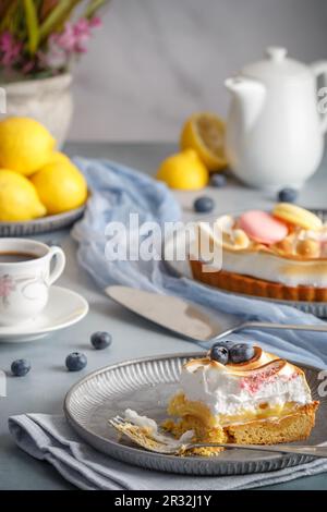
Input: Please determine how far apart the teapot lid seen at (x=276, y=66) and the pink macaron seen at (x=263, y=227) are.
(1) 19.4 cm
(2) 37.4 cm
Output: (2)
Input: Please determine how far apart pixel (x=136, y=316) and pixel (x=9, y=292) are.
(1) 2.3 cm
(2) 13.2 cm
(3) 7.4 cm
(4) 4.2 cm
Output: (2)
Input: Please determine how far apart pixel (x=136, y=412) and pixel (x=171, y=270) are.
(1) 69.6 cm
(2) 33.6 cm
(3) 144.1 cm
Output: (2)
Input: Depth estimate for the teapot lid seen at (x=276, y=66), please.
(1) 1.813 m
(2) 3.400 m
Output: (1)
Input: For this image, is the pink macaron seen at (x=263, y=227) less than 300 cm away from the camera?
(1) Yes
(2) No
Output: (1)
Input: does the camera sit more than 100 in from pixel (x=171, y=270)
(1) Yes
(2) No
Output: (2)
